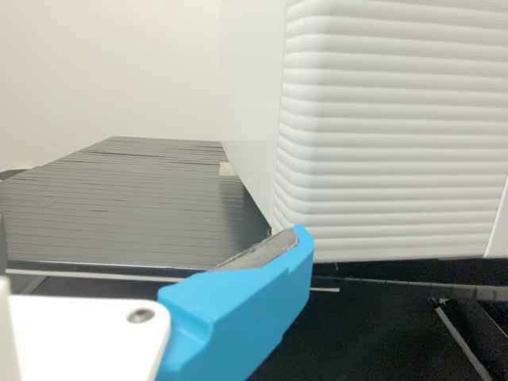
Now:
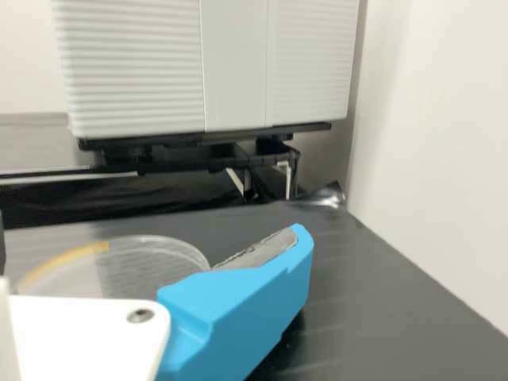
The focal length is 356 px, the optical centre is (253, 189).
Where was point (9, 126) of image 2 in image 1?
[157, 162]
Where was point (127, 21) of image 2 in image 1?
[417, 84]
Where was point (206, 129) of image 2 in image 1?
[486, 256]
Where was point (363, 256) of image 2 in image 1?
out of view
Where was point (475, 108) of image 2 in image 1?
out of view
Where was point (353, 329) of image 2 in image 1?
out of view
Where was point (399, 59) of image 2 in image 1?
out of view
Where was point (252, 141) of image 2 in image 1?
hidden
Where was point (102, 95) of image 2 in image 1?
[345, 201]
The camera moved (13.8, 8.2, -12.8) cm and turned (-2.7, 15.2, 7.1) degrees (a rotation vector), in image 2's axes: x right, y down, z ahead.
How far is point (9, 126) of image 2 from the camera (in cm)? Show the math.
Match in image 1: (157, 162)
Lens distortion: small
Corrected for the turn = (157, 162) rotated by (2.7, -15.2, -7.1) degrees = (40, 161)
Shift in y = 161 - 126 = 35 px
Pixels from centre = 161 - 189 = -28 px
Depth = (focal length * move down - pixels from centre * move ahead) / shift = (356 * 8.2 - (-28) * (-12.8)) / 35 = (2919.2 - 358.4) / 35 = 2560.8 / 35 = 73.2 cm
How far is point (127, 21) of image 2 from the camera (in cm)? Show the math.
Match in image 1: (417, 84)
Lens distortion: small
Corrected for the turn = (417, 84) rotated by (2.7, -15.2, -7.1) degrees = (301, 61)
Shift in x = 301 - 127 = 174 px
Pixels from centre = 301 - 253 = 48 px
Depth = (focal length * move right - pixels from centre * move ahead) / shift = (356 * 13.8 - 48 * (-12.8)) / 174 = (4912.8 - (-614.4)) / 174 = 5527.2 / 174 = 31.8 cm
